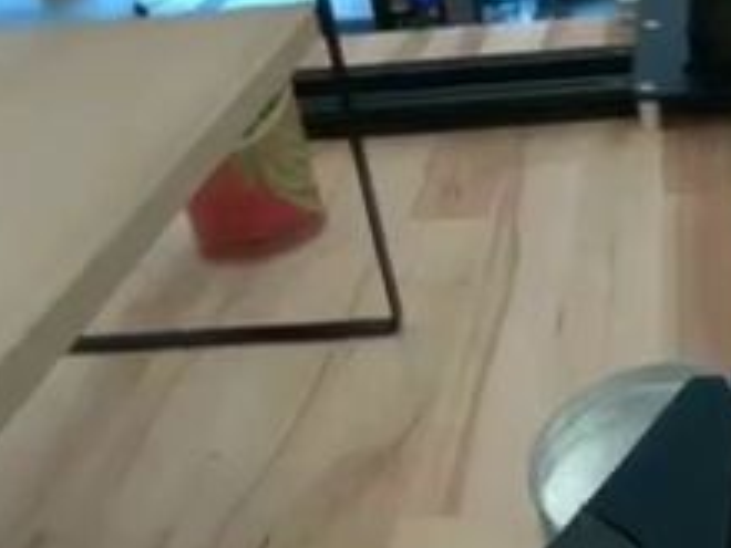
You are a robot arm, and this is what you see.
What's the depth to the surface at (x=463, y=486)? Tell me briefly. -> 38.7cm or so.
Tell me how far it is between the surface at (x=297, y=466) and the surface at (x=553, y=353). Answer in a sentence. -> I'd say 10.9cm.
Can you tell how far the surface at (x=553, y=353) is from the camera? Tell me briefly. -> 44.0cm.
